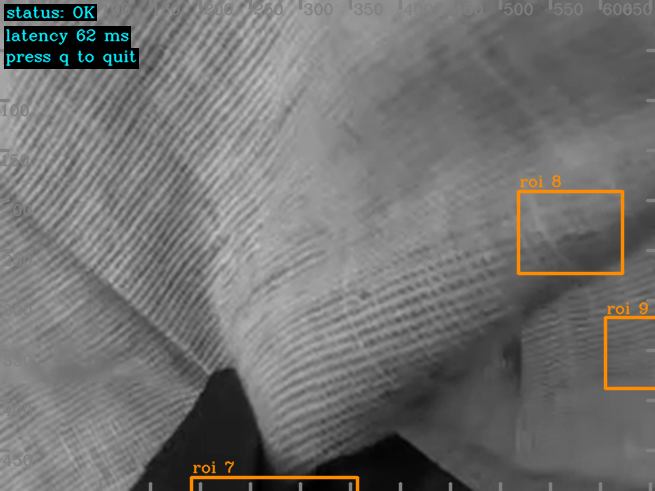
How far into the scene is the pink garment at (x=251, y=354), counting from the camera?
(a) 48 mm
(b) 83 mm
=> b
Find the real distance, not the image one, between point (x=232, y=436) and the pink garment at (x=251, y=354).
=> 9 mm
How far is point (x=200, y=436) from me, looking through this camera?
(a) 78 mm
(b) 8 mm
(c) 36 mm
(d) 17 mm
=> a
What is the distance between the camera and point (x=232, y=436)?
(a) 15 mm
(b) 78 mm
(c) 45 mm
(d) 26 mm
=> b
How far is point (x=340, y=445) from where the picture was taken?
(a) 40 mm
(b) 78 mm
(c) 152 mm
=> b
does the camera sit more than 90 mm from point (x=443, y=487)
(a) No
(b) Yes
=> a
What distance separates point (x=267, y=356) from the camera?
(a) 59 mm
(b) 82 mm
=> b
